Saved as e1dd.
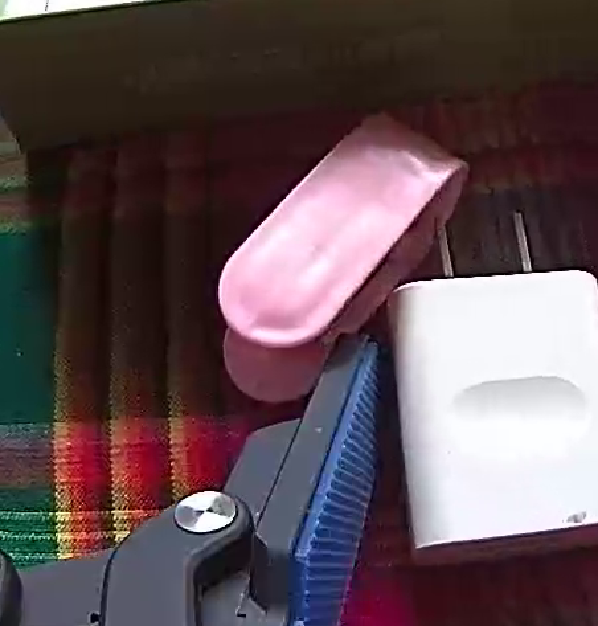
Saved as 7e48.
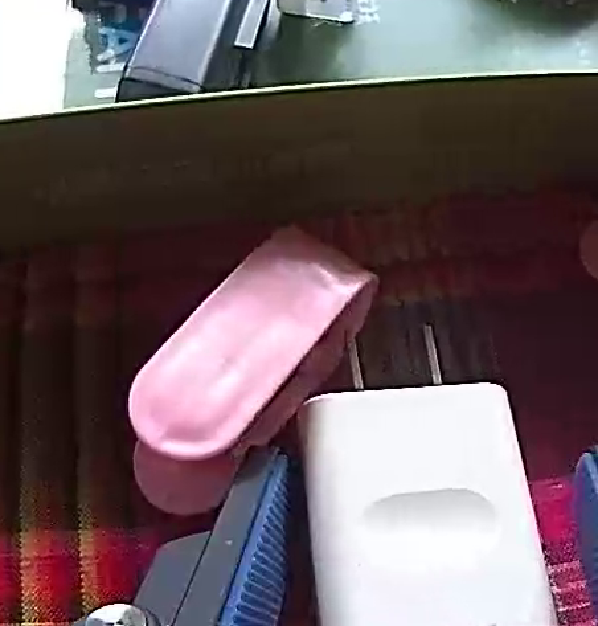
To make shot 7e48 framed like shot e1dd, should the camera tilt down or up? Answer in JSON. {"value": "down"}
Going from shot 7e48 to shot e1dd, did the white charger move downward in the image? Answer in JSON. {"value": "no"}
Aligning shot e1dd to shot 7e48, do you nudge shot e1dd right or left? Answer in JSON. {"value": "left"}
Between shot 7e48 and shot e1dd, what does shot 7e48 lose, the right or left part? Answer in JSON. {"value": "left"}
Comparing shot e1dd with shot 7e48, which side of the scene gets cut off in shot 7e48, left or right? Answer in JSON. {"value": "left"}
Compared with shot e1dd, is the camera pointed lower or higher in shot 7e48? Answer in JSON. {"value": "higher"}
